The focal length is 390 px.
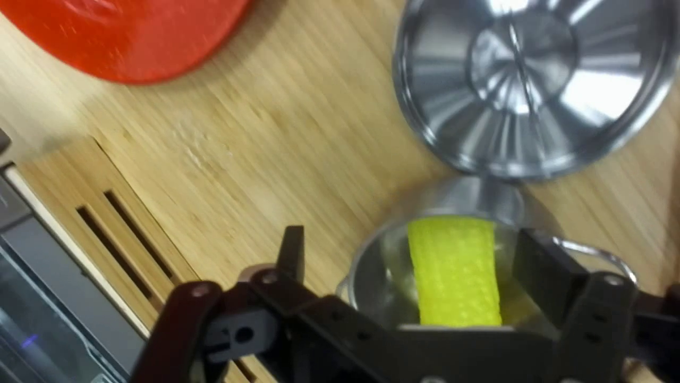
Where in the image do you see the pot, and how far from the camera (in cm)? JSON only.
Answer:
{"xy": [459, 198], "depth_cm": 17.9}

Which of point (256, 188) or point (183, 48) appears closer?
point (183, 48)

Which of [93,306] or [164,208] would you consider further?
[164,208]

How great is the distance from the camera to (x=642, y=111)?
0.559ft

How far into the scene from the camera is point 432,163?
0.22m

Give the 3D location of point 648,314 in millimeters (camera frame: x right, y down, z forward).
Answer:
(88, 34, 111)

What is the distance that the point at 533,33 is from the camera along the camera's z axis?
17.1 cm

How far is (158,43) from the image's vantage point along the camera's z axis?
0.24 meters

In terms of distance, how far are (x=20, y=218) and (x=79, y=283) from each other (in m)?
0.06

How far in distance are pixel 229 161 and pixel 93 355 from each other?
17.5cm

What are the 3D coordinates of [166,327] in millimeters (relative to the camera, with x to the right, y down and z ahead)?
(-41, 32, 93)

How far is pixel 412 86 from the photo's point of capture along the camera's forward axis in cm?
20.0

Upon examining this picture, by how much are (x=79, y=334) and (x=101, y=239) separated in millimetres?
69

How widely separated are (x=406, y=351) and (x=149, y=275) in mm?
303

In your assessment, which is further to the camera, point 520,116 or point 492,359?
point 520,116

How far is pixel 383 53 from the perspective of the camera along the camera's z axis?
0.20 meters

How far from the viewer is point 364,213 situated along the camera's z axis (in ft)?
0.85

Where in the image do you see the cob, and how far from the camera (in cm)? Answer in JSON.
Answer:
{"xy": [454, 271], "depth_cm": 19.1}

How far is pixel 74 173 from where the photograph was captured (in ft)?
0.98
